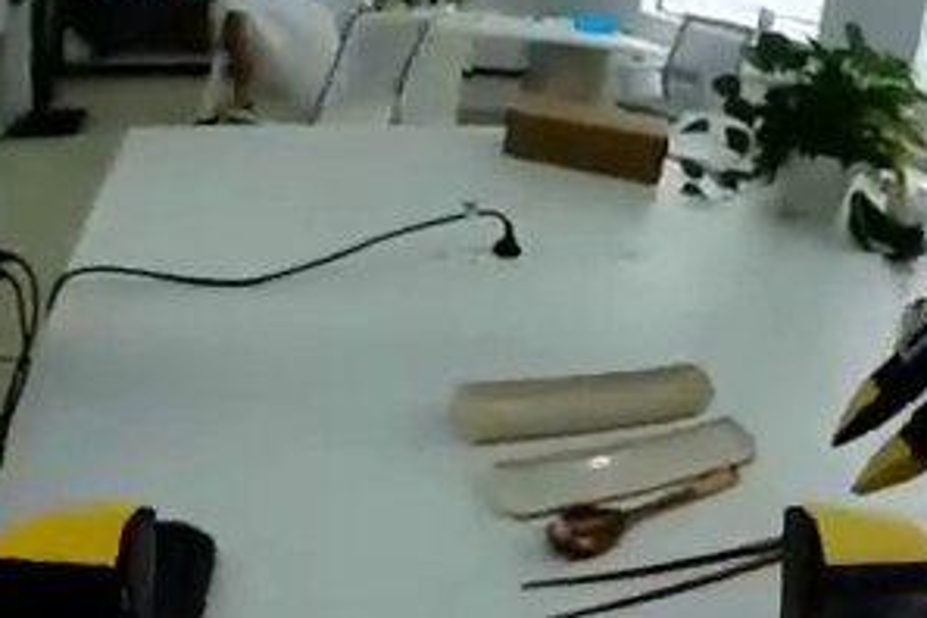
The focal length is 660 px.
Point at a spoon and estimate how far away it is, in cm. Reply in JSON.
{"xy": [585, 532], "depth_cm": 41.3}
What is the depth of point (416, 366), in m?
0.599
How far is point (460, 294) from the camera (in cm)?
74.0
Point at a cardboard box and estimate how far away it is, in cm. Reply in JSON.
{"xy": [550, 129], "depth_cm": 123.0}
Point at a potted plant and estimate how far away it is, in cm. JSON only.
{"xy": [834, 120], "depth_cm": 109.7}
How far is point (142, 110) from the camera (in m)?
4.315
